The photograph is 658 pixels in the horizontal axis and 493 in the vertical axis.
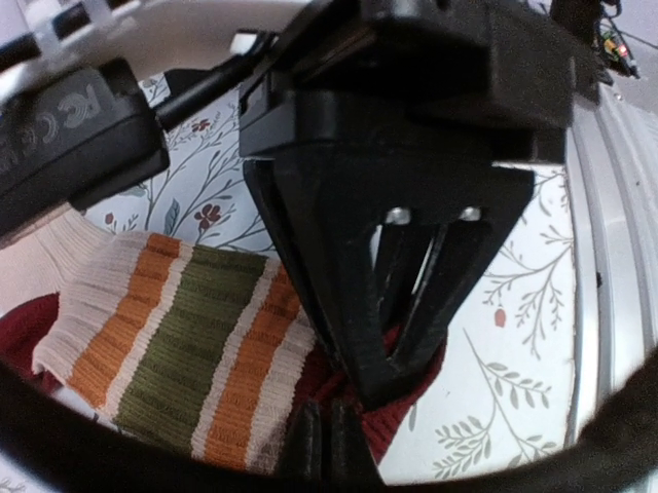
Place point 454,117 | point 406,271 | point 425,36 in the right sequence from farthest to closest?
point 406,271 → point 454,117 → point 425,36

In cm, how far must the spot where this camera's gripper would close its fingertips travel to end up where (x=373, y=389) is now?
1.6

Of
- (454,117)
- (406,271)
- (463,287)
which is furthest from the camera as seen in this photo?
(406,271)

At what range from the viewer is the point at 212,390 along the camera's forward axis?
106mm

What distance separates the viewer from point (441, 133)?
0.068 metres

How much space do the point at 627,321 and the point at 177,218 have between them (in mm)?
234

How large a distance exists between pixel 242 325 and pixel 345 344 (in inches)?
2.00

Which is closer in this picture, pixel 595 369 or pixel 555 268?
pixel 595 369

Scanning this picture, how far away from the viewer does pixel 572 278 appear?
0.138m

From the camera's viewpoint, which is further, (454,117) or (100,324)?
(100,324)

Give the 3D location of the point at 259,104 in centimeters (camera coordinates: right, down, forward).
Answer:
(-1.7, -3.5, 8.3)

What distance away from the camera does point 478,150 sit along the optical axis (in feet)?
0.240

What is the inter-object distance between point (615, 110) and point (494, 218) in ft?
0.886

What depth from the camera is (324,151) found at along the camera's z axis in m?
0.060

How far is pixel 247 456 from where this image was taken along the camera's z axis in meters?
0.092

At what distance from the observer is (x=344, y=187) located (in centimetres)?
6.4

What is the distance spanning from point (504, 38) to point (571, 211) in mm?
162

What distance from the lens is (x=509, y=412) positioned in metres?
0.108

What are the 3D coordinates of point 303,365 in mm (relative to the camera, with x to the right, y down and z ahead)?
(-7, 41, 111)

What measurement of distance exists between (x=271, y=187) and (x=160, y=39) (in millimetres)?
48

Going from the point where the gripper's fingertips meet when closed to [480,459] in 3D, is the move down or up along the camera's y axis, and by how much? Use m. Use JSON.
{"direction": "down", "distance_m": 0.025}

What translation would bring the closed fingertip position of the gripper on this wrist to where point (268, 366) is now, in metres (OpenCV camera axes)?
(-0.020, -0.010, 0.019)

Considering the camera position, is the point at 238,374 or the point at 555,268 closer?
the point at 238,374

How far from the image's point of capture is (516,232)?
156 mm

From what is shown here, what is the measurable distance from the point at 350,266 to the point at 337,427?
4.1cm

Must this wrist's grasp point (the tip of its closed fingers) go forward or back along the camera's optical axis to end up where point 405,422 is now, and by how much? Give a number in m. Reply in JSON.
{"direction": "forward", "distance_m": 0.018}

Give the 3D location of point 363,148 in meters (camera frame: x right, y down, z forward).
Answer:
(0.007, -0.017, 0.062)
